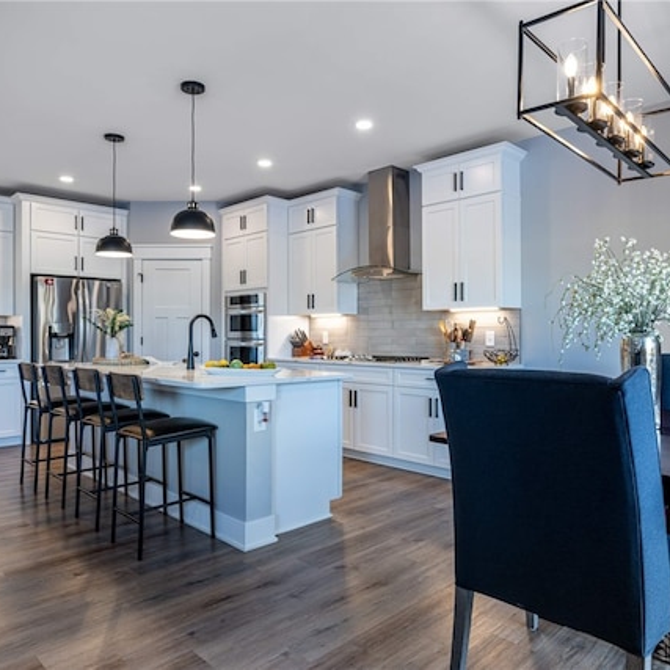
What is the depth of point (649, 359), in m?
1.972
